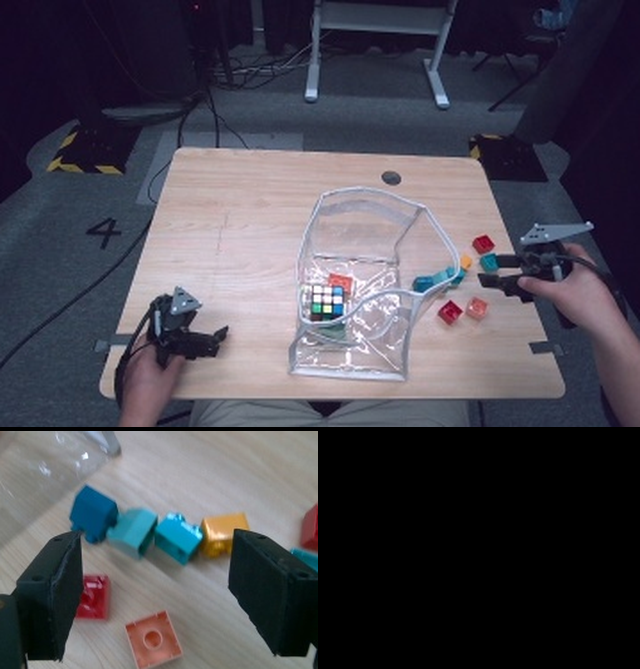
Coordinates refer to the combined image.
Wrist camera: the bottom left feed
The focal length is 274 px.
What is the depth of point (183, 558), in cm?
21.4
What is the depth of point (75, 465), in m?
0.266
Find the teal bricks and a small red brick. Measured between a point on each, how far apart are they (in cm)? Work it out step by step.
Teal bricks: at (178, 537), depth ≈ 19.7 cm
Small red brick: at (93, 596), depth ≈ 19.5 cm
Offset in the image plane ≈ 7.4 cm
Depth offset = 19.7 - 19.5 = 0.2 cm
Total distance = √(offset in the image plane² + depth offset²) = √(7.4² + 0.2²) = 7.4 cm
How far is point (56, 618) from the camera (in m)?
0.073
